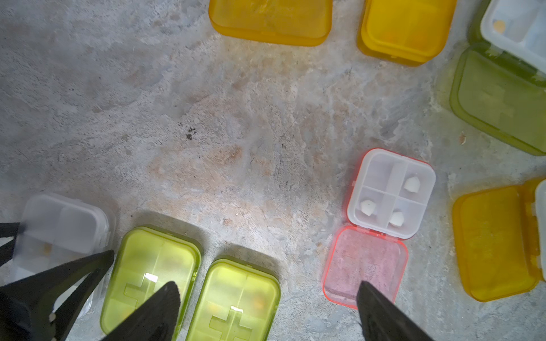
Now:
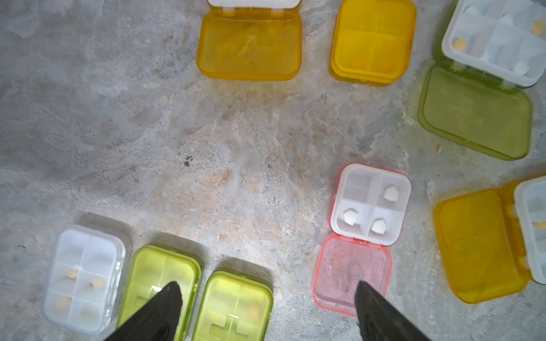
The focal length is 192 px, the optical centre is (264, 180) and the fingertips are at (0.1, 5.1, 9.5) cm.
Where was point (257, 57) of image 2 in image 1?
[277, 19]
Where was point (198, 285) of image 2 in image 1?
[197, 274]
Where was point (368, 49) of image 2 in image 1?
[405, 20]
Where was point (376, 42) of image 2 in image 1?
[413, 13]
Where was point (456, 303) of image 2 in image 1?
[465, 300]
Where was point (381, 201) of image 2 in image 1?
[402, 191]
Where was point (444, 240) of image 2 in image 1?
[462, 236]
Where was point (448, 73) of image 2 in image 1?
[483, 58]
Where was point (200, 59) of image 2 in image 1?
[213, 12]
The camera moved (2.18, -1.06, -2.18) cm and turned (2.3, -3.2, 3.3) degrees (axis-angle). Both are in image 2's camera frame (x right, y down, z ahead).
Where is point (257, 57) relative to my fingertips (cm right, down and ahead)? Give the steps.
Match in image 1: (277, 19)
Lens distortion: small
With the camera's turn undone = (277, 19) rotated by (-2.3, 3.2, -3.3) degrees = (278, 30)
Shift in y = 30 − 57 = -27 px
Pixels from centre = 30 − 180 = -150 px
Depth = (focal length × move down − pixels from centre × move ahead) ÷ shift = (192 × (-1.06) − (-150) × (-2.18)) ÷ (-27) = (-203.52 − 327) ÷ (-27) = -530.52 ÷ (-27) = 19.6 cm
Right of the camera ≈ -0.7 cm
Down from the camera ≈ -11.7 cm
Offset = (right, down, depth) − fingertips = (-0.7, -11.7, 19.6) − (0.1, 5.1, 9.5) = (-0.8, -16.8, 10.1) cm
Is that point where the fingertips would close? no
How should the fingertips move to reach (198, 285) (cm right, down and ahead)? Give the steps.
Match in image 1: (197, 274)
Lens distortion: small
With the camera's turn undone = (197, 274) rotated by (-2.3, 3.2, -3.3) degrees = (213, 285)
Shift in x = 213 − 198 = 15 px
Pixels from centre = 213 − 264 = -51 px
Depth = (focal length × move right − pixels from centre × move ahead) ÷ shift = (192 × 2.18 − (-51) × (-2.18)) ÷ 15 = (418.56 − 111.18) ÷ 15 = 307.38 ÷ 15 = 20.5 cm
Right of the camera ≈ -7.1 cm
Down from the camera ≈ 10.4 cm
Offset = (right, down, depth) − fingertips = (-7.1, 10.4, 20.5) − (0.1, 5.1, 9.5) = (-7.2, 5.3, 11.0) cm
Is that point where the fingertips would close? no
